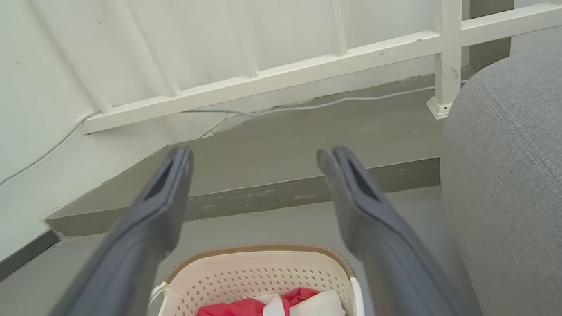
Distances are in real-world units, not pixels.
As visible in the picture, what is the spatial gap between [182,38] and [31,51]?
38.1 cm

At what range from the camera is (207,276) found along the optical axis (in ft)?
1.79

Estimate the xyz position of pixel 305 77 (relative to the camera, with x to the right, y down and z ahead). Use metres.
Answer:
(0.055, -0.172, 0.717)

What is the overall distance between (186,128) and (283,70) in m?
0.42

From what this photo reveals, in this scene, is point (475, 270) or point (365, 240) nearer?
point (365, 240)

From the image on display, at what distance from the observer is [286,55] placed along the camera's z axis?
959 mm

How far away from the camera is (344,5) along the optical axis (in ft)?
2.87

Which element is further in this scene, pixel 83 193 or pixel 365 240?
pixel 83 193

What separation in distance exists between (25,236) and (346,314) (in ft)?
2.65

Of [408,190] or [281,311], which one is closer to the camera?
[281,311]

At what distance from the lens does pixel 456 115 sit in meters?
0.43

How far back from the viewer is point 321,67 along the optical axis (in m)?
0.70

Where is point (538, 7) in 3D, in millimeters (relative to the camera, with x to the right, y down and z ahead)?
(478, -278, 635)

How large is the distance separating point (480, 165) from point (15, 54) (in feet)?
2.89

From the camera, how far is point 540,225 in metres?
0.28

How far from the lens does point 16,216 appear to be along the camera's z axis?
2.600 feet

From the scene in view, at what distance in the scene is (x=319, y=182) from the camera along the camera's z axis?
72.2 centimetres

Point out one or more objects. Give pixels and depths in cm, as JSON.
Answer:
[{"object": "basket", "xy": [248, 276], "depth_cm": 54.5}]
